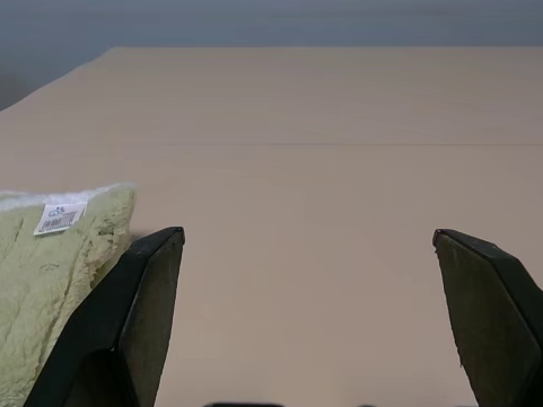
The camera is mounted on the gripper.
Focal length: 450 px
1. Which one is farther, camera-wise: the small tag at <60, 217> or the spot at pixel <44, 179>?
The spot at pixel <44, 179>
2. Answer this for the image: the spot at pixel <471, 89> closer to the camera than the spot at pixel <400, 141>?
No
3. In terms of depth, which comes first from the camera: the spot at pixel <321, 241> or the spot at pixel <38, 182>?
The spot at pixel <321, 241>
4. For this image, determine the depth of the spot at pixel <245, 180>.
35.2 cm
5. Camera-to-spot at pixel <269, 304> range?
22.7 cm
